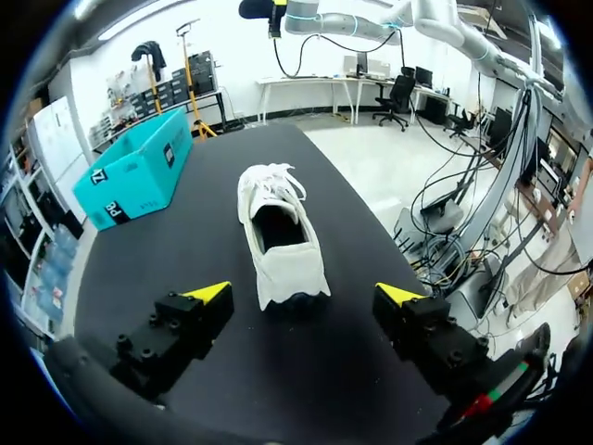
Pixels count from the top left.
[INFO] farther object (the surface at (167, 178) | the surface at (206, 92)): The surface at (206, 92)
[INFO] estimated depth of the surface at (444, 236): 0.803 meters
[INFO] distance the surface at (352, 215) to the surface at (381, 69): 3.807 meters
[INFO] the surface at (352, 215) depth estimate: 0.347 meters
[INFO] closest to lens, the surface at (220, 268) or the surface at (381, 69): The surface at (220, 268)
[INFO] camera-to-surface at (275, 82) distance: 2.109 meters
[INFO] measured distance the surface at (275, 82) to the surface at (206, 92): 0.959 meters
